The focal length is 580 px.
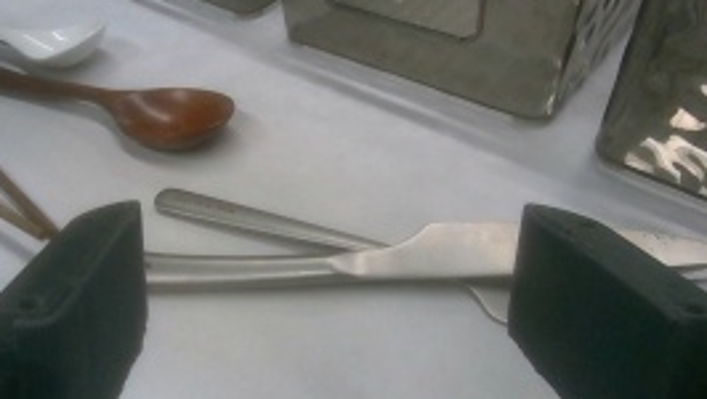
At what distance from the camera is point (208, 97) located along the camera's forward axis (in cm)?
26.1

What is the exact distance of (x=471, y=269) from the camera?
199 millimetres

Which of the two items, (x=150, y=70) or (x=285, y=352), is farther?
(x=150, y=70)

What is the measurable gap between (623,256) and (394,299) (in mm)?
122

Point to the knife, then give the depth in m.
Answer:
[455,251], 0.203 m

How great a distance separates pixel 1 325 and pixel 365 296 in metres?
0.151

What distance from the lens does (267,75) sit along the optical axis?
30.2 cm

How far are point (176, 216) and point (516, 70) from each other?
0.153m

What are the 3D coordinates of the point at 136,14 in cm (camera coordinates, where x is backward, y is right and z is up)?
(-35.8, -14.1, 12.0)

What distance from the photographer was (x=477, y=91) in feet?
0.873

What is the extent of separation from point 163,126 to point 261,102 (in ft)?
0.178

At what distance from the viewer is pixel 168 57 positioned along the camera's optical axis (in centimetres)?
32.1

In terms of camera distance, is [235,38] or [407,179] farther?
[235,38]

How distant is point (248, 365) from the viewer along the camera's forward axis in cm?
18.5

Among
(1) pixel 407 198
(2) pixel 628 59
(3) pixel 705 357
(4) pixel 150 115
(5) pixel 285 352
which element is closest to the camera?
(3) pixel 705 357

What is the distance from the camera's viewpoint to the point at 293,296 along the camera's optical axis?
0.666 feet

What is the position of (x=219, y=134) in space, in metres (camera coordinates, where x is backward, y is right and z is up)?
(-0.270, -0.064, 0.031)

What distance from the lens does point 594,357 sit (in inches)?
3.37
